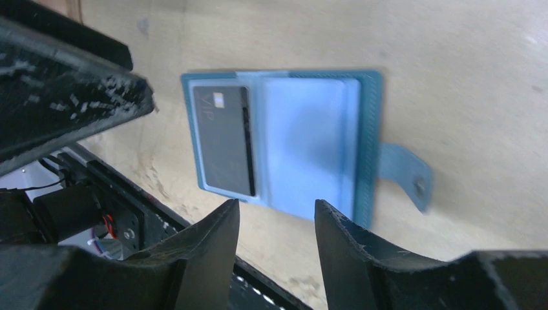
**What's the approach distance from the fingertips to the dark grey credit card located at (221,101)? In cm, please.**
about 9.1cm

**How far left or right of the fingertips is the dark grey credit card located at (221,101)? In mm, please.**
left by 40mm

